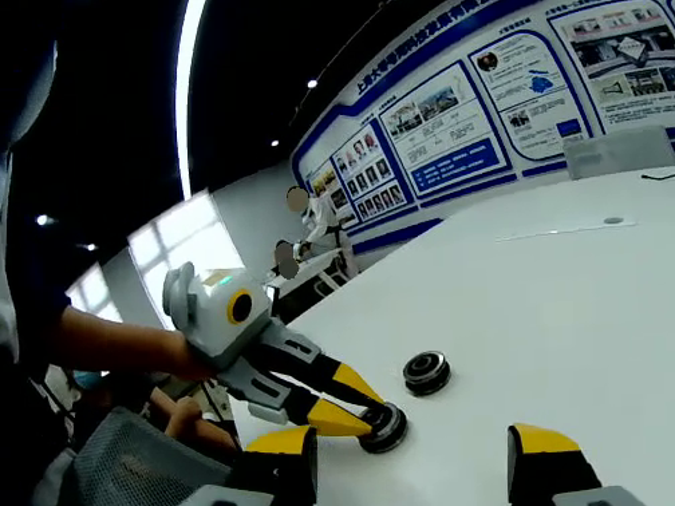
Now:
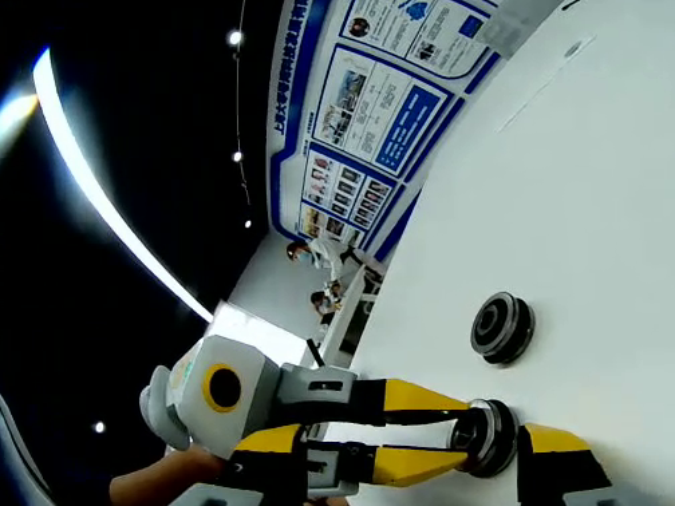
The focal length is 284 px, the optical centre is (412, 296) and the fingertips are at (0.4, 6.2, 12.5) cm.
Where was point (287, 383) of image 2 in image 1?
[271, 330]
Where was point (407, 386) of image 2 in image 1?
[353, 372]
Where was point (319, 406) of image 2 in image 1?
[287, 356]
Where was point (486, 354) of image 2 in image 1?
[409, 381]
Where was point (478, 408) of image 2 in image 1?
[389, 408]
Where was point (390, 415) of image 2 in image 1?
[333, 384]
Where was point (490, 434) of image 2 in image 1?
[390, 425]
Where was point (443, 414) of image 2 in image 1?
[366, 399]
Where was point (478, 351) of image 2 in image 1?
[405, 376]
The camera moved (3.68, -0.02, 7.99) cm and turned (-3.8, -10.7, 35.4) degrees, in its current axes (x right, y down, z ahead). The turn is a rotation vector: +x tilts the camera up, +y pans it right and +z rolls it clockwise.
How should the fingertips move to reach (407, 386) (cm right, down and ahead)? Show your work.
Same point in image 1: (353, 372)
Lens distortion: small
Without the rotation = (353, 372) rotated by (3.8, 10.7, -35.4) degrees = (452, 357)
Shift in x = 452 - 407 = 45 px
Pixels from centre = 452 - 412 = 40 px
Depth = (focal length · move right - pixels from centre · move ahead) / shift = (284 · 3.68 - 40 · 7.99) / 45 = (1045.12 - 319.6) / 45 = 725.52 / 45 = 16.1 cm
Right of the camera ≈ -0.3 cm
Down from the camera ≈ 5.3 cm
From the fingertips = (right, down, depth) - fingertips = (-0.3, 5.3, 16.1) - (0.4, 6.2, 12.5) = (-0.7, -0.9, 3.6) cm
Between the fingers? no
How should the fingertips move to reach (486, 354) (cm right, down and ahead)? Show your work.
Same point in image 1: (409, 381)
Lens distortion: small
Without the rotation = (409, 381) rotated by (3.8, 10.7, -35.4) degrees = (504, 334)
Shift in y = 334 - 354 = -20 px
Pixels from centre = 334 - 296 = 38 px
Depth = (focal length · move down - pixels from centre · move ahead) / shift = (284 · (-0.02) - 38 · 7.99) / (-20) = (-5.68 - 303.62) / (-20) = -309.3 / (-20) = 15.5 cm
Right of the camera ≈ 4.2 cm
Down from the camera ≈ 3.3 cm
From the fingertips = (right, down, depth) - fingertips = (4.2, 3.3, 15.5) - (0.4, 6.2, 12.5) = (3.8, -2.9, 3.0) cm
Between the fingers? no
